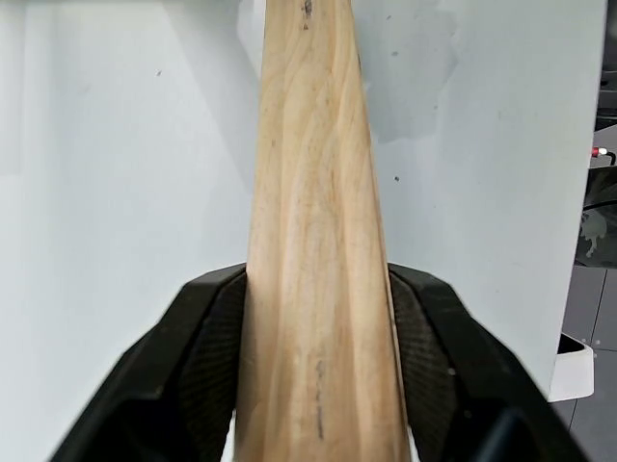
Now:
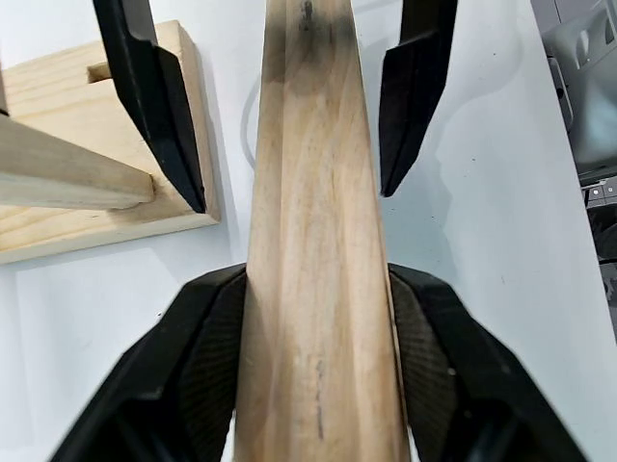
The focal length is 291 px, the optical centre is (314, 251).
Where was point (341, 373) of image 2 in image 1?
moved
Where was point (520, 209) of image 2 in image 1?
[544, 47]
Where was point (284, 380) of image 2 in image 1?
moved
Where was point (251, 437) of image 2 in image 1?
on the gripper
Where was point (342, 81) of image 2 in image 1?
moved
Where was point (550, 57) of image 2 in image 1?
out of view
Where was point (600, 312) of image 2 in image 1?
[582, 167]
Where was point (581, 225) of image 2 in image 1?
[595, 80]
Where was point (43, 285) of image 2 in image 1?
[59, 23]
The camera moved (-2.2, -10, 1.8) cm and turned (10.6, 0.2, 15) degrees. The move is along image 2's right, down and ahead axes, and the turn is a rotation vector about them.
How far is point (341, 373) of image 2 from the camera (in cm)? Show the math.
In image 1: it moved, so can't triangulate
Depth ≈ 7.3 cm
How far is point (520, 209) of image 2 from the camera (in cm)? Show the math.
In image 1: (544, 47)
Lens distortion: small
Without the rotation = (544, 47) rotated by (-10.6, -0.2, -15) degrees = (469, 75)
Parallax in y = 75 - 209 = -134 px
Pixels from centre = 75 - 251 = -176 px
Depth = (focal length * move down - pixels from centre * move ahead) / parallax = (291 * (-10) - (-176) * 1.8) / (-134) = (-2910 - (-316.8)) / (-134) = -2593.2 / (-134) = 19.4 cm
